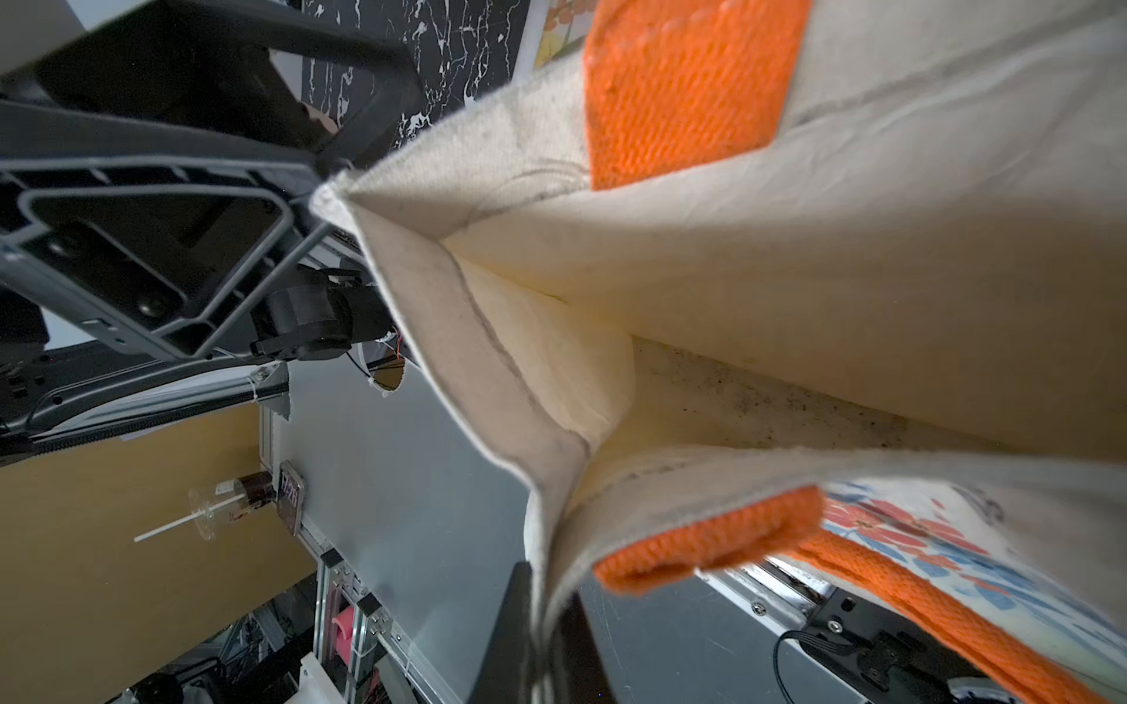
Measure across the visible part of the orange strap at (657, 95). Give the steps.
Actual size ≈ 3.3 cm
Opposite edges: (585, 95), (786, 95)
Size in the image = 786 - 585 = 201 px
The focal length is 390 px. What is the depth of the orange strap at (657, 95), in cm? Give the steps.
Depth = focal length * actual size / size in the image = 390 * 3.3 / 201 = 6.4 cm
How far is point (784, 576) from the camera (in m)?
0.297
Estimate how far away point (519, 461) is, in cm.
8.9
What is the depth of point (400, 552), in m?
0.596
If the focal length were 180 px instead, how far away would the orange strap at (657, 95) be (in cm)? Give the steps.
Depth = focal length * actual size / size in the image = 180 * 3.3 / 201 = 3.0 cm
